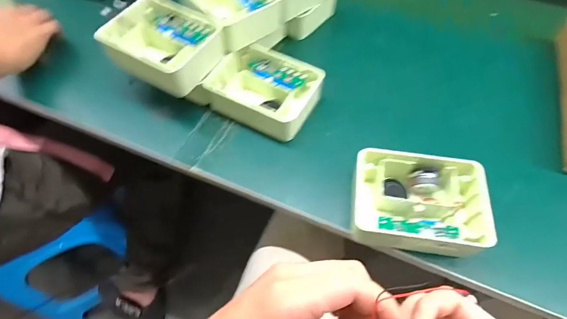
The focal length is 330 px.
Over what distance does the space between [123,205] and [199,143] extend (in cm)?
44.3

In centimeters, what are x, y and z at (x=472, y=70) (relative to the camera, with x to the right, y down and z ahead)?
(34.5, -16.2, 59.5)

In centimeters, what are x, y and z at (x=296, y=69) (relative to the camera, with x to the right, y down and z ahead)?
(1.9, -13.2, 48.1)

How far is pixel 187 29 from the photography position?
1.521 feet

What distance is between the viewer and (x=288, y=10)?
1.691ft

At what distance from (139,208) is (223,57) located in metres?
0.514

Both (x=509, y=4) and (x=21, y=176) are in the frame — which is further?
(x=509, y=4)

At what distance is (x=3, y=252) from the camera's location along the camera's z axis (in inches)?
23.13

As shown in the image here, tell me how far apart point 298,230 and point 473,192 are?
24.4 cm

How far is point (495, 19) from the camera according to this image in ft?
2.083

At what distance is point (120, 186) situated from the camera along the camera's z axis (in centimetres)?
75.2

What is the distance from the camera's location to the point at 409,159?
1.301 ft

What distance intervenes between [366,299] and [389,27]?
586 millimetres

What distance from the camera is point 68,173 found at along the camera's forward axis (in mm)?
609

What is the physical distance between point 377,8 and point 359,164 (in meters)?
0.405

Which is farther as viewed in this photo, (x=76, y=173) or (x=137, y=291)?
(x=137, y=291)

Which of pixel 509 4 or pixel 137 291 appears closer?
pixel 509 4

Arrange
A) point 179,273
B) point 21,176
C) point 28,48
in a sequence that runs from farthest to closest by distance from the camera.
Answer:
point 179,273 → point 21,176 → point 28,48

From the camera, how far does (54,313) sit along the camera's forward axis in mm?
904

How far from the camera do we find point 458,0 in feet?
2.224

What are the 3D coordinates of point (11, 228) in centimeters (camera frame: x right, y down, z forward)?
(-45.7, 11.6, 54.7)

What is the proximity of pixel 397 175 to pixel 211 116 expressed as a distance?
274 mm

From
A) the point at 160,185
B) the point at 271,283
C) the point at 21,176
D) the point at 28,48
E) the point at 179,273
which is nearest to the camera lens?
the point at 271,283
